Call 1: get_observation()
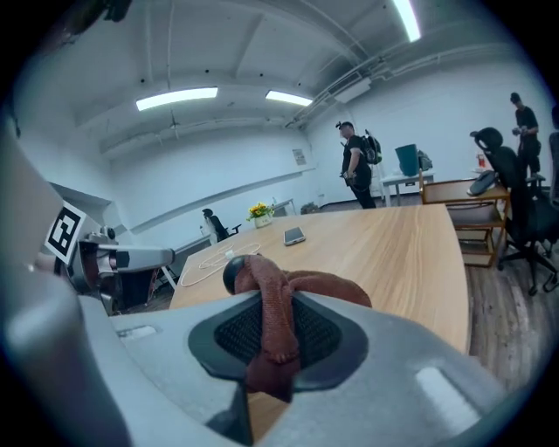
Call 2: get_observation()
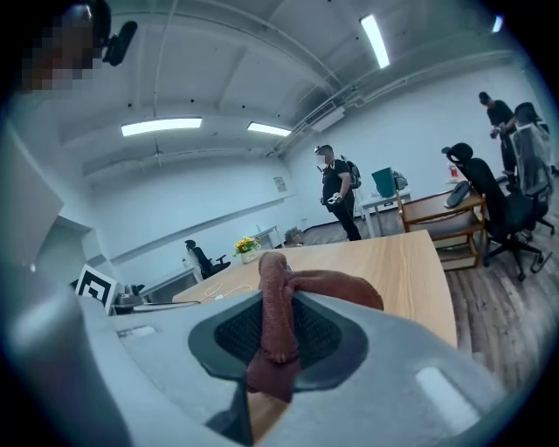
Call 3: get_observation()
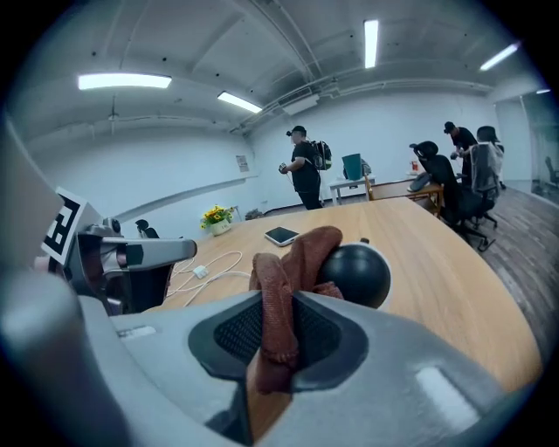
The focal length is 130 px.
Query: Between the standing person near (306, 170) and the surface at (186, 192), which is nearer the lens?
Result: the standing person near (306, 170)
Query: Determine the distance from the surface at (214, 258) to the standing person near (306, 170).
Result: 1.57 metres
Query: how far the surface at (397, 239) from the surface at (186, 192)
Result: 3.25 metres
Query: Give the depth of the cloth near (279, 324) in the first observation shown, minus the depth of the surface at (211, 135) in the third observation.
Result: -2.85 metres
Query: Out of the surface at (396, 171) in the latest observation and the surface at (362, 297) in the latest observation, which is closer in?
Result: the surface at (362, 297) in the latest observation
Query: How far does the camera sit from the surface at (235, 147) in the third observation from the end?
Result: 2.91 metres
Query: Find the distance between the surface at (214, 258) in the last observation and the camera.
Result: 0.45 metres
